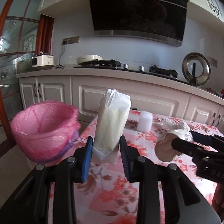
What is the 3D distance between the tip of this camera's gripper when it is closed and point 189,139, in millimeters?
142

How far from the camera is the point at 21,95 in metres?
0.85

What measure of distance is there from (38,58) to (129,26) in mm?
985

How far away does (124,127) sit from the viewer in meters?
0.42

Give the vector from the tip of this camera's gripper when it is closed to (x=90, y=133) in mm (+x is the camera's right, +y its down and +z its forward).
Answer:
(-68, 39, 233)

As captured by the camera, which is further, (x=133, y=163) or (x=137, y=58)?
(x=137, y=58)

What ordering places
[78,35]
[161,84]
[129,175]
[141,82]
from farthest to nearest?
[78,35]
[141,82]
[161,84]
[129,175]

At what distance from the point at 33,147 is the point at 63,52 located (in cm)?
135.4

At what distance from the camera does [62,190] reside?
4.5cm

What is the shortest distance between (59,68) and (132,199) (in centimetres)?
135.4

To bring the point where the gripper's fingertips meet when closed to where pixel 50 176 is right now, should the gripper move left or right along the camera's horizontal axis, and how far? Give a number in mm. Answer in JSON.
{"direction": "left", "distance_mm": 41}

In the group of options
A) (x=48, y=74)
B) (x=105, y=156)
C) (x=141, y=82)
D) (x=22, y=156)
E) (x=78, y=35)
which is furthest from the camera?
(x=78, y=35)

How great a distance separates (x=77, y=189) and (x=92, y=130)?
231 millimetres

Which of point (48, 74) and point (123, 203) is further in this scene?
point (48, 74)

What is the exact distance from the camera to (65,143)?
27.1 cm

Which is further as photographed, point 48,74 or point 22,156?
point 22,156

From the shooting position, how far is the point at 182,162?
0.25 m

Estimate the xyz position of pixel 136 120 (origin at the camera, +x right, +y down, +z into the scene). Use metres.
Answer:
(0.113, 0.038, 0.482)

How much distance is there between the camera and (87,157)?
85 millimetres

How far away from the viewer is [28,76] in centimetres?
72.6

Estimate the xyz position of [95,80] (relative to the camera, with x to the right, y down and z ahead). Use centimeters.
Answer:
(-9.5, -18.4, 60.4)

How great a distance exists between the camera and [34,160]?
0.23 metres

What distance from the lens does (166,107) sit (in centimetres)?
56.3

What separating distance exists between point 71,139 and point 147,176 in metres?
0.28

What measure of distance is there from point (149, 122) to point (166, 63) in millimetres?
897

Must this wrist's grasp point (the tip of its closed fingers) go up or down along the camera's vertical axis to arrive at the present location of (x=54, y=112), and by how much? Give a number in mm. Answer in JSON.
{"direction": "up", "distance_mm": 34}

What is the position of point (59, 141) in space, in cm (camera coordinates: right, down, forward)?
(-13.9, 7.8, 25.3)
